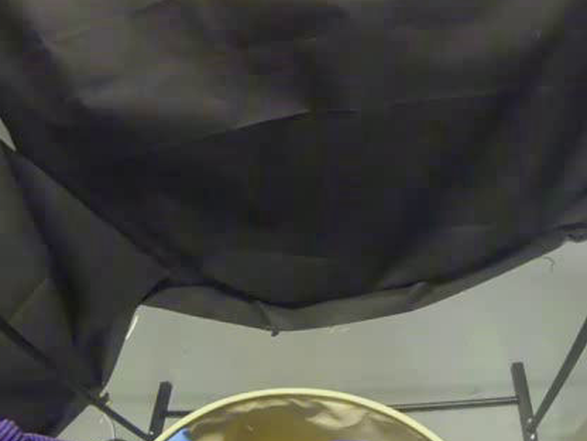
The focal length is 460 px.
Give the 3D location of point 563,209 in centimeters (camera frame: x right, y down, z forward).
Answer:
(56.2, -5.7, 84.5)

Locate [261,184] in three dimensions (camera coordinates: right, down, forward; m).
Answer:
(-0.060, -0.078, 0.848)

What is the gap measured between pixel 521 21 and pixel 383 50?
0.25m

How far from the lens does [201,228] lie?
36.35 inches

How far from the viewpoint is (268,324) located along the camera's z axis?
3.108ft

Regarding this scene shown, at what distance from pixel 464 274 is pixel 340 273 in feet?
0.83

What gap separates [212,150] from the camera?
0.84 m

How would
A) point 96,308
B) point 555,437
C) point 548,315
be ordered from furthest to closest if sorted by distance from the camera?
point 96,308
point 548,315
point 555,437

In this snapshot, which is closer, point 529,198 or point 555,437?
point 555,437

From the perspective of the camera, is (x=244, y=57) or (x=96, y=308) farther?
(x=96, y=308)

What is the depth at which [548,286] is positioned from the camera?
872 millimetres

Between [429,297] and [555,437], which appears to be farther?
[429,297]

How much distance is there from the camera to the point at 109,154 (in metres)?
0.88

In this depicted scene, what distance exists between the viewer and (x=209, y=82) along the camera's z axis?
2.581 feet

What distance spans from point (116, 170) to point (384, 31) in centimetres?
58.4

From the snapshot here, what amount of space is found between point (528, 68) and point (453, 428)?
2.497ft

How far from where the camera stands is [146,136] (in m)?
0.85

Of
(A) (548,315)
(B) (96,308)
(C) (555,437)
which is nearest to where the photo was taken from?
(C) (555,437)

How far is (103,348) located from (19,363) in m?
0.24

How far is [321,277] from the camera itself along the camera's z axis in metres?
0.90

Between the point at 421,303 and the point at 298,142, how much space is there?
16.94 inches

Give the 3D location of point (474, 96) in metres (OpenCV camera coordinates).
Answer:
(0.294, -0.262, 0.724)

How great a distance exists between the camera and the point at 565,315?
2.630ft
